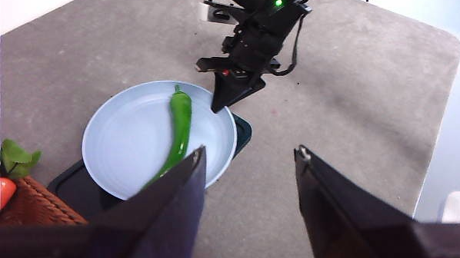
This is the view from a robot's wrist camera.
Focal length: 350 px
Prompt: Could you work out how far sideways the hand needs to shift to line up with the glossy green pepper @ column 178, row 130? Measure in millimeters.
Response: 108 mm left

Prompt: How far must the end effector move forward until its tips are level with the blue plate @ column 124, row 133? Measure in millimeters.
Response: 342 mm

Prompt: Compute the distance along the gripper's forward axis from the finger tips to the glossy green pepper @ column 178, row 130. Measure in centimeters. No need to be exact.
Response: 34 cm

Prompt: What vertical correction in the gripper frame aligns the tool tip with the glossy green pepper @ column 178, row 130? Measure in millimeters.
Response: 167 mm down

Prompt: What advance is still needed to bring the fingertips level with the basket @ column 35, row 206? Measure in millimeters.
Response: 212 mm

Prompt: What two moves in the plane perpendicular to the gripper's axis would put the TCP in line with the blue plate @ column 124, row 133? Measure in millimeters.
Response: 187 mm left, 172 mm down

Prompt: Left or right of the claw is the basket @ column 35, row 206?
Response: left

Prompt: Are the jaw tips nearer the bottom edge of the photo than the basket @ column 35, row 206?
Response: no

